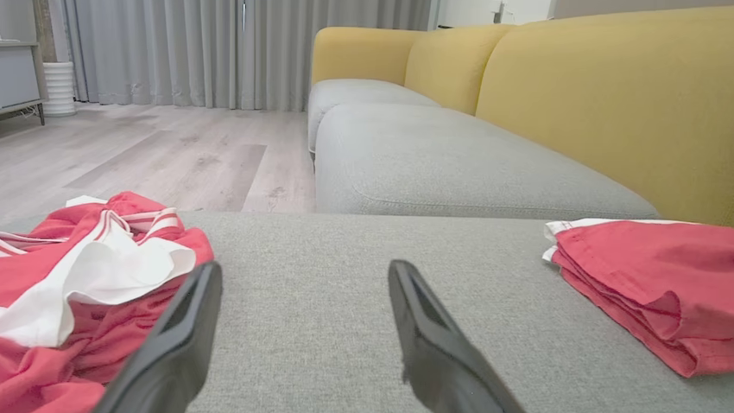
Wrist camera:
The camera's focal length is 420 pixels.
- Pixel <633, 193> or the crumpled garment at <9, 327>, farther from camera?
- pixel <633, 193>
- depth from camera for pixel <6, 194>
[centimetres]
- 138.1 cm
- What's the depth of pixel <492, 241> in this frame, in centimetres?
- 44.1 cm
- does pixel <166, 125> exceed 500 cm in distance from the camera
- no
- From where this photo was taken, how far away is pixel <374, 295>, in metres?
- 0.317 m
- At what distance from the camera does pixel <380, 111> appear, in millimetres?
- 1398 mm
